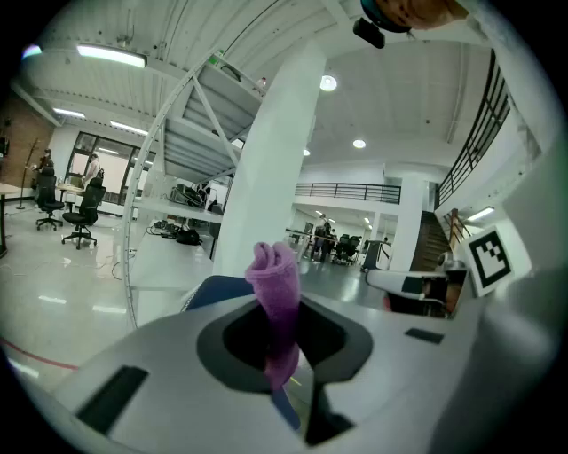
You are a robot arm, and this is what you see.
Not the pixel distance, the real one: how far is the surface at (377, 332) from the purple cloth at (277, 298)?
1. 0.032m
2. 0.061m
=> 2.
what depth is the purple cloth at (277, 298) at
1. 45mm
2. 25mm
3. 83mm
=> 3.
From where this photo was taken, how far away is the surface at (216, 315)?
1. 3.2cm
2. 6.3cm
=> 2.
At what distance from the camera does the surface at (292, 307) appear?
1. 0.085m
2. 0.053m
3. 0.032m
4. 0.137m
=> 1.
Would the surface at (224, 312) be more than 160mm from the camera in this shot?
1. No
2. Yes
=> 1.
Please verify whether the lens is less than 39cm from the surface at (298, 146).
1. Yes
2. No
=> 2.
